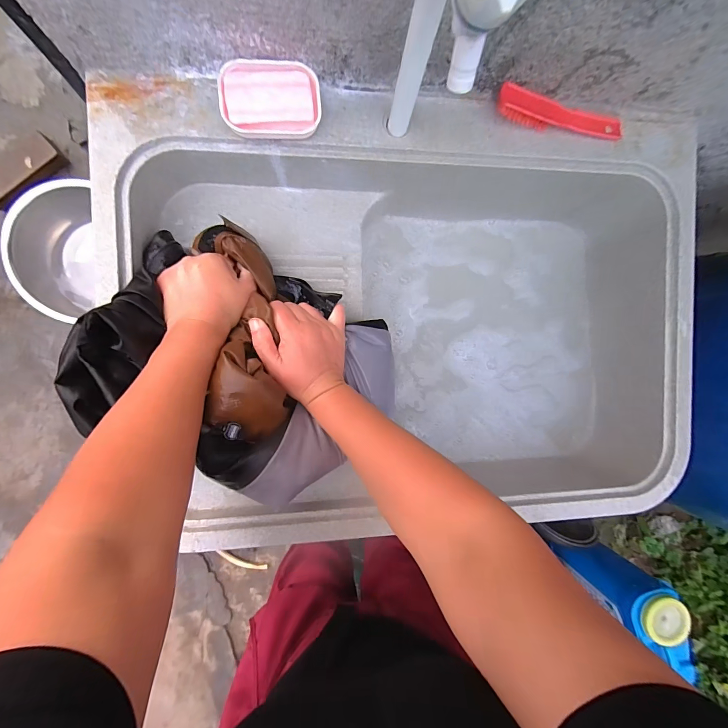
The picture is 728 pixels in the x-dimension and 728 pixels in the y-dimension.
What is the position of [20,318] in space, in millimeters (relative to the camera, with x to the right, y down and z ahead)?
(-1252, -165, 1221)

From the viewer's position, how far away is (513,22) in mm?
339

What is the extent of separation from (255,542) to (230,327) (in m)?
0.268

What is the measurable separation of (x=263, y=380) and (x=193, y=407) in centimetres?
7.0

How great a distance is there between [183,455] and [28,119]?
163.0 cm

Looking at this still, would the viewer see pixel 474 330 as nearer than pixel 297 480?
No

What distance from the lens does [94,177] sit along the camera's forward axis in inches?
15.01

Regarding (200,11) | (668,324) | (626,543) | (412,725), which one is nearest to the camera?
(412,725)

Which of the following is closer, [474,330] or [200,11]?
[200,11]

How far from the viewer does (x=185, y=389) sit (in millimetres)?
311

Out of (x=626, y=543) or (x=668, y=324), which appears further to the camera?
(x=626, y=543)

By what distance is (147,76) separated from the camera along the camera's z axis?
0.381m

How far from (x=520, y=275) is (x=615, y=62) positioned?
293mm

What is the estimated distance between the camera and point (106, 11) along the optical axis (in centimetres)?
31.7

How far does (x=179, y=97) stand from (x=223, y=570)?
1.446 m

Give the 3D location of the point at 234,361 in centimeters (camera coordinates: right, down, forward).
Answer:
(-13.5, -0.3, 35.1)

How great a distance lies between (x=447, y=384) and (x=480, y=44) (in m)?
0.449

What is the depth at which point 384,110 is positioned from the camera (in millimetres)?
418

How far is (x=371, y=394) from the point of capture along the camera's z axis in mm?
446

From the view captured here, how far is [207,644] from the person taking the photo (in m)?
1.234

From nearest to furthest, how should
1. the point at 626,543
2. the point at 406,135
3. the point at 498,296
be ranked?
the point at 406,135 → the point at 498,296 → the point at 626,543

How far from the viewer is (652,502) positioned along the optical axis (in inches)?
19.00

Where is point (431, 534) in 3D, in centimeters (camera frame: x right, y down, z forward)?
(5.9, 15.2, 29.7)
